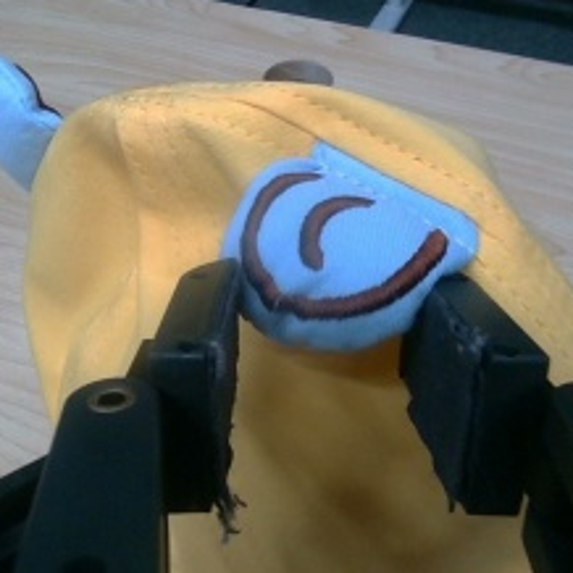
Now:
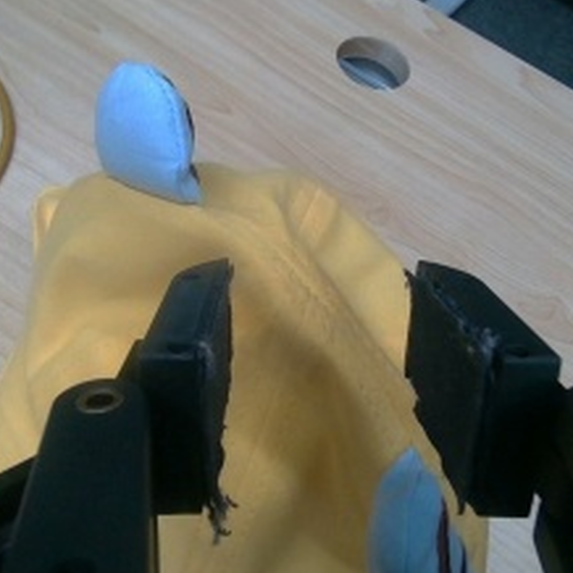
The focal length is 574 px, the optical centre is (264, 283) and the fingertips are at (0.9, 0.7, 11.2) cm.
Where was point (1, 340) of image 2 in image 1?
[17, 394]
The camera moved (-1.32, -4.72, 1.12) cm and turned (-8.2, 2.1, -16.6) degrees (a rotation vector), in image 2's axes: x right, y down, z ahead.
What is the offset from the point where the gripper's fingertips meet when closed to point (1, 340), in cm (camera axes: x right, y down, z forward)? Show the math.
Same point in image 1: (17, 394)
Lens distortion: small
Without the rotation = (17, 394) rotated by (8.2, -2.1, 16.6) degrees = (-16, 234)
Shift in y = 234 - 340 = -106 px
Pixels from centre = 234 - 283 = -49 px
Depth = (focal length × move down - pixels from centre × move ahead) / shift = (574 × (-4.72) - (-49) × 1.12) / (-106) = (-2709.28 - (-54.88)) / (-106) = -2654.4 / (-106) = 25.0 cm
Right of the camera = (x - centre x) × depth / focal length = (1 - 264) × 25.0 / 574 = -11.5 cm
Down from the camera = (y - centre y) × depth / focal length = (340 - 283) × 25.0 / 574 = 2.5 cm
Offset = (right, down, depth) - fingertips = (-11.5, 2.5, 25.0) - (0.9, 0.7, 11.2) = (-12.4, 1.8, 13.8) cm
Is that point where the fingertips would close? no
